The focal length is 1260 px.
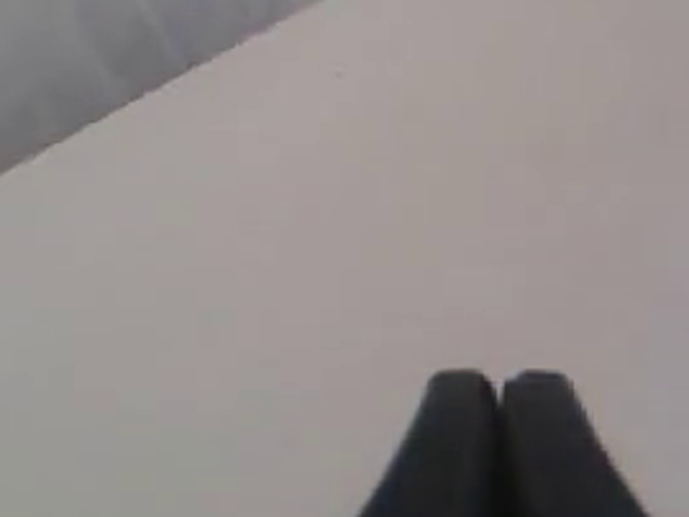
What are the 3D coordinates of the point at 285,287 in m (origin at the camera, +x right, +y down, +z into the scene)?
(-0.024, 0.012, 0.539)

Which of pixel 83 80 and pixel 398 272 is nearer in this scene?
pixel 398 272

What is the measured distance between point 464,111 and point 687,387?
185 mm

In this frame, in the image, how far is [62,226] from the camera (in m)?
0.619

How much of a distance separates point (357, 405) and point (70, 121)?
306mm

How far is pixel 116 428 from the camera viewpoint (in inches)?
20.62

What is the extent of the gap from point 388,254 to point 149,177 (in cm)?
14.7

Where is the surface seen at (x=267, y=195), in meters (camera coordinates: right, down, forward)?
(-0.035, -0.029, 0.581)

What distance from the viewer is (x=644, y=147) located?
1.700 feet

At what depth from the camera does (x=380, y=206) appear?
0.552 meters

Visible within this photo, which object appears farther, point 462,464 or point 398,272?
point 398,272

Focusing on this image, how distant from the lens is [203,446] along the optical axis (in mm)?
502

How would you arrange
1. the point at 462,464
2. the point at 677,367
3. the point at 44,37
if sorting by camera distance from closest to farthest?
the point at 462,464 < the point at 677,367 < the point at 44,37

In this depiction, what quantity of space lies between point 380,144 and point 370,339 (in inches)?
4.36

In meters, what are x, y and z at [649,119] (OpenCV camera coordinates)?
(0.130, -0.059, 0.528)

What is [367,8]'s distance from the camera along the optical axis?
0.649m

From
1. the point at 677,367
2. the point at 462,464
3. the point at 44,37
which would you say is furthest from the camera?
the point at 44,37

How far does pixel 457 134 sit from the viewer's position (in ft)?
1.847

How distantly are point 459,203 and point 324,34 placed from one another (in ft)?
0.520

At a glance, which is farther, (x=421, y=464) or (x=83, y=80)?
(x=83, y=80)

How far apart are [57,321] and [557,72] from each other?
248 millimetres

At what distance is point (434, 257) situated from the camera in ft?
1.708

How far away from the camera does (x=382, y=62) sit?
616mm
